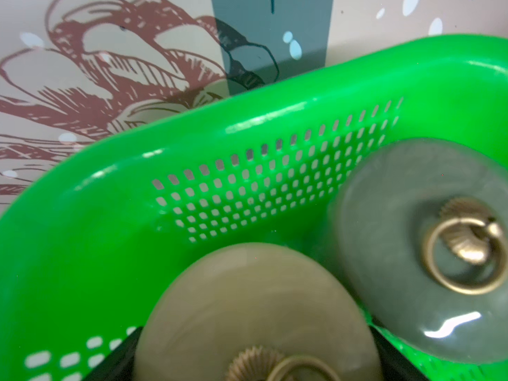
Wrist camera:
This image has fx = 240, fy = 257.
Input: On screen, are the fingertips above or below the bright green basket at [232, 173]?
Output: below
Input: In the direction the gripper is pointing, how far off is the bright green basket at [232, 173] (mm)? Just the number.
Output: 47
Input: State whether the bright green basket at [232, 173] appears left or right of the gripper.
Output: left
